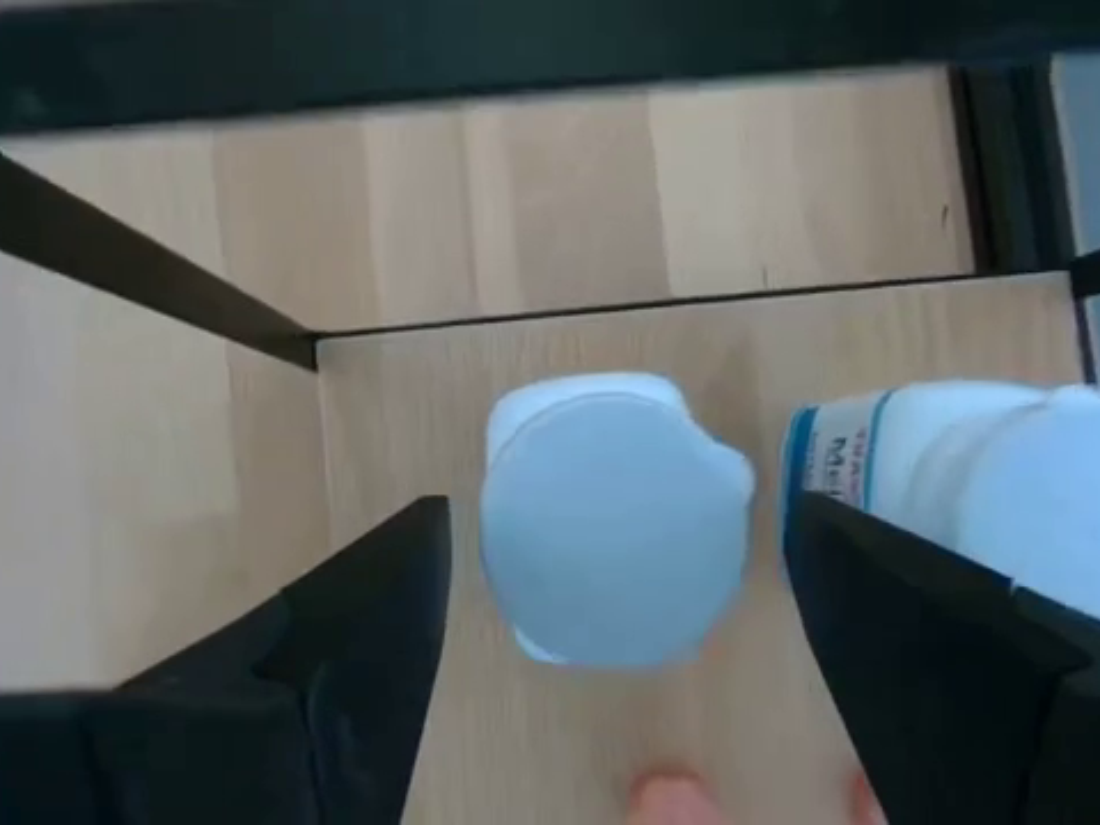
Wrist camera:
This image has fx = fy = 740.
Looking through the camera, the white medicine bottle is about 105 mm away.
The white medicine bottle is roughly 38 mm across.
